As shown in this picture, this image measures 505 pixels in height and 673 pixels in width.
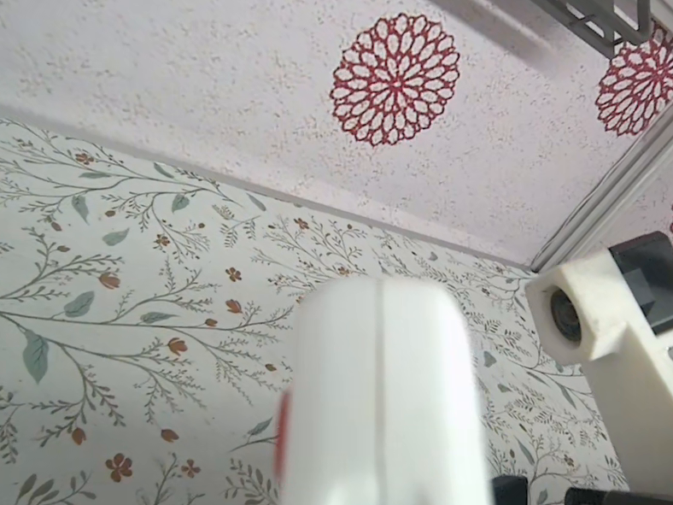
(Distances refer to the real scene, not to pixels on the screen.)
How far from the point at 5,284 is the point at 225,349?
0.16 m

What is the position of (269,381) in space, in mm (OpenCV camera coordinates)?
(-55, 100, 491)

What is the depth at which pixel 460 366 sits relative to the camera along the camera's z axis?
0.08 metres

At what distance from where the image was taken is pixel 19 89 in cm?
57.9

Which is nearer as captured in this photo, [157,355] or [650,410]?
[650,410]

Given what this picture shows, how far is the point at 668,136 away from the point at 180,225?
0.76 metres

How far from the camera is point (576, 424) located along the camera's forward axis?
2.272ft

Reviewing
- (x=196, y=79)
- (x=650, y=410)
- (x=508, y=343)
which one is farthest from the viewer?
(x=508, y=343)

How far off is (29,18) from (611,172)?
841 mm

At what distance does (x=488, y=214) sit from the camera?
0.91m

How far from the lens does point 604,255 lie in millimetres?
191

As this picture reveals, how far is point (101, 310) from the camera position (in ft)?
1.49

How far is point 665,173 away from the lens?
0.88 meters

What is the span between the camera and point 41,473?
0.35 metres

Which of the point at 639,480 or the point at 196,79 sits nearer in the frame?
the point at 639,480

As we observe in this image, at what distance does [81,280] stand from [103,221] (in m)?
0.07

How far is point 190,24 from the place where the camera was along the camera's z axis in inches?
23.15

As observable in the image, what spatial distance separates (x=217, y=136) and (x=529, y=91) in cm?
42.4

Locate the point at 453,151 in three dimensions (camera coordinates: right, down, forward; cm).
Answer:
(16.7, -13.6, 80.4)

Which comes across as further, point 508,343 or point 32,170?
point 508,343

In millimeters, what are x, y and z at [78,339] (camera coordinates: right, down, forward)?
(-181, 56, 427)

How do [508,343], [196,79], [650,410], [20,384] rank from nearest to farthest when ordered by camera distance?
[650,410]
[20,384]
[196,79]
[508,343]

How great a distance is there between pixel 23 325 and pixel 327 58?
0.41 m
